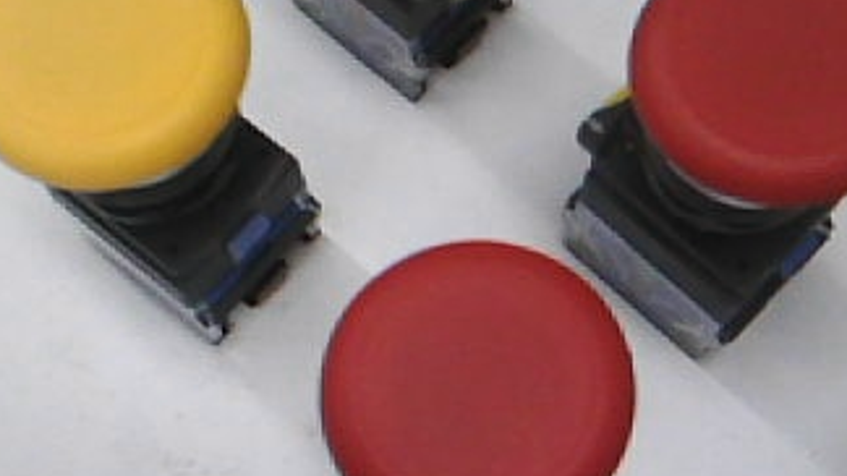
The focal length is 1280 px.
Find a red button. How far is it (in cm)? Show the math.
Location: (477, 372)
Endpoints: (322, 396), (633, 396)
Apparent size = 633 - 322 = 311 px
Actual size ≈ 3.7 cm
Depth = focal length * actual size / apparent size = 1280 * 3.7 / 311 = 15.2 cm
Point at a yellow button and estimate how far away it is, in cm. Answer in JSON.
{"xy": [103, 40], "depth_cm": 16.5}
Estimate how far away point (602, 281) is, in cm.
23.5
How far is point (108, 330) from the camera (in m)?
0.233
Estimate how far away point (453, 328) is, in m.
0.155
